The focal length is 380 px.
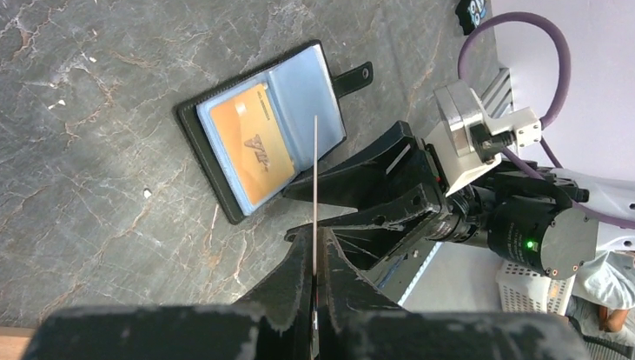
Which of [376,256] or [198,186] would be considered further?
[376,256]

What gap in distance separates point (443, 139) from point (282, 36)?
0.161 metres

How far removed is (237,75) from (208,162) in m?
0.073

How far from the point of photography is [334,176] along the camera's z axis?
319 mm

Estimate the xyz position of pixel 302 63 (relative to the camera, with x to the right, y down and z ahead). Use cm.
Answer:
(-1.3, -10.3, 33.2)

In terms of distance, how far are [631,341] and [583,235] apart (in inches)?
138.75

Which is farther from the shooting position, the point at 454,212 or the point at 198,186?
the point at 454,212

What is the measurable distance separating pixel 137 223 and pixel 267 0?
202mm

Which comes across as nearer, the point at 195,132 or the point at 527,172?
the point at 195,132

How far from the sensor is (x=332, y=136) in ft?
1.217

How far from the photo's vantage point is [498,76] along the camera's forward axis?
695 millimetres

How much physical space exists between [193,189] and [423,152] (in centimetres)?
18.1

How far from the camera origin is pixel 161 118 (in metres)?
0.258

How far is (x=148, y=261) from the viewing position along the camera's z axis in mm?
263

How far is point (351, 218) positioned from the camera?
29.3 cm

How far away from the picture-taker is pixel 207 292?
0.299 meters

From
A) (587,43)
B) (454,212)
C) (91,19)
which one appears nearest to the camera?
(91,19)

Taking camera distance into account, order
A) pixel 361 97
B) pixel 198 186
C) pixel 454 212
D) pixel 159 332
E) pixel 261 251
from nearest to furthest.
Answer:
pixel 159 332 < pixel 198 186 < pixel 454 212 < pixel 261 251 < pixel 361 97

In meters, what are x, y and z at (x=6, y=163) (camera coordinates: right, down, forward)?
(-0.167, -0.009, 0.201)

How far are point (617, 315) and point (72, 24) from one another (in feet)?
11.477

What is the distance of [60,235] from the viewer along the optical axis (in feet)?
0.731

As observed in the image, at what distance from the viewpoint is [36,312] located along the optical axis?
21.8 centimetres

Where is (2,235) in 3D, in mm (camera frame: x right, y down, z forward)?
(-172, 30, 203)
